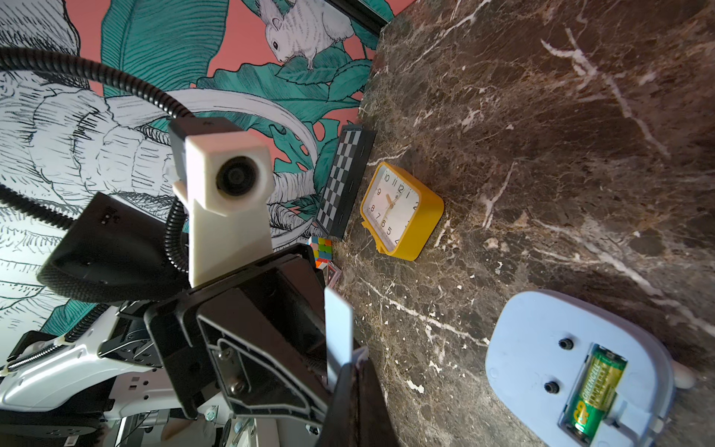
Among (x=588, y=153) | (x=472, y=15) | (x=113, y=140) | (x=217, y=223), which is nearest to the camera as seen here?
(x=217, y=223)

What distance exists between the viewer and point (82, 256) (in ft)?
0.50

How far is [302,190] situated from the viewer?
70.7 cm

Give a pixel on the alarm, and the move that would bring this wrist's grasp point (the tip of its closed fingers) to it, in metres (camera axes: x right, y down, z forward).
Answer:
(542,349), offset (0.134, 0.029, 0.084)

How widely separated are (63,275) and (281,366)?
0.509 ft

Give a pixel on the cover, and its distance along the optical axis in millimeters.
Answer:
[339,328], 95 millimeters

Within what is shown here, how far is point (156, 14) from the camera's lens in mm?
506

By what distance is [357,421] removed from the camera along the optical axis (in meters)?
0.07

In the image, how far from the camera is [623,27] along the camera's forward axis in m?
0.21

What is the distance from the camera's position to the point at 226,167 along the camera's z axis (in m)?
0.12

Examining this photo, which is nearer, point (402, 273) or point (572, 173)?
point (572, 173)

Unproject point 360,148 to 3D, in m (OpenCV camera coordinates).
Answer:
(0.014, -0.165, 0.544)

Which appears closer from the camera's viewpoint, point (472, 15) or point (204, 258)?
point (204, 258)

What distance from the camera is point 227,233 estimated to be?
13.8 centimetres

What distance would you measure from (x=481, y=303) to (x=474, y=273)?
0.100ft

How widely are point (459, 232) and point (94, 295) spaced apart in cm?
33.7

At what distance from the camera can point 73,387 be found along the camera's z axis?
0.26m

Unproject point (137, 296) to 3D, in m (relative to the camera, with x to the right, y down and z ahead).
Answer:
(-0.153, 0.044, 0.176)

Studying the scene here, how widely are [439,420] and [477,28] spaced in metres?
0.47
